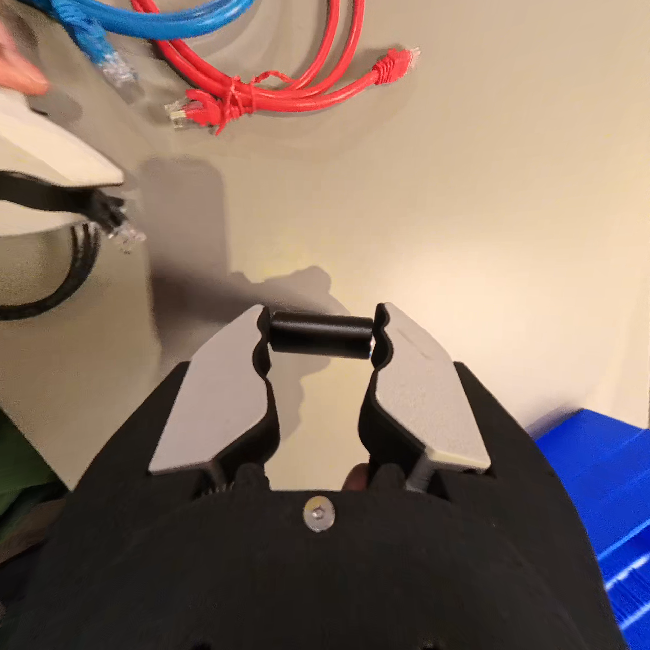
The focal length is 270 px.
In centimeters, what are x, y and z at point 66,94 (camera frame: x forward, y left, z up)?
(15.2, 14.4, 12.8)

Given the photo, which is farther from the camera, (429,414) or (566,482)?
(566,482)

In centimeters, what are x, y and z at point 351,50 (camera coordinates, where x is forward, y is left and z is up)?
(17.4, -1.7, 17.5)

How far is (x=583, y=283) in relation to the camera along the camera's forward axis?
27.2cm

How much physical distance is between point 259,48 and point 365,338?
190 mm

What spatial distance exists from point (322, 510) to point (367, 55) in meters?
0.254

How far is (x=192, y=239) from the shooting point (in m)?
0.183

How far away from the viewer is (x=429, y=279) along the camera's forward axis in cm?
23.1

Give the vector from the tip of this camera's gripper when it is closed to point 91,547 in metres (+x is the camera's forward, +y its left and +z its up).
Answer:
(-0.095, 0.041, -0.049)

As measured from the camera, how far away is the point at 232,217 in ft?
0.608

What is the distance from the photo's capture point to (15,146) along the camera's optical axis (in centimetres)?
10.2

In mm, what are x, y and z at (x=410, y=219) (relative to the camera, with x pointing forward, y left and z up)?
(216, -68, 83)

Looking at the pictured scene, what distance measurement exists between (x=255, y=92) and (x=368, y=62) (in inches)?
3.33

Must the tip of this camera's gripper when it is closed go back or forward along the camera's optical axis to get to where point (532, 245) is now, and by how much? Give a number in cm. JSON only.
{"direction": "forward", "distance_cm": 10.3}

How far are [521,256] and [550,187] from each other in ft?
0.202

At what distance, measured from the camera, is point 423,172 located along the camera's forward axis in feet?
0.687

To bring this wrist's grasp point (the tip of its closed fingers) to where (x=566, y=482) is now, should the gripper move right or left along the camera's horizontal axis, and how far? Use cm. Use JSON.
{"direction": "right", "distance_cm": 22.6}

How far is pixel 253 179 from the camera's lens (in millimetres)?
183

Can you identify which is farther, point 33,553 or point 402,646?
point 33,553

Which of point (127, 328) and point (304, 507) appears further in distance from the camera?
point (127, 328)

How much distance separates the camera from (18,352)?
0.569ft

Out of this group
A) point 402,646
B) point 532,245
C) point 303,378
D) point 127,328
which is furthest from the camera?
point 532,245

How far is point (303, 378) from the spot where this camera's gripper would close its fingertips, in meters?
0.098

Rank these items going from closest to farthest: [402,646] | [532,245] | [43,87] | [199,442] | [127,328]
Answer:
[402,646] → [199,442] → [43,87] → [127,328] → [532,245]

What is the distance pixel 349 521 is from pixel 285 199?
191mm

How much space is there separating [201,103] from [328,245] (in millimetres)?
113

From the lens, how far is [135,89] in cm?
15.8
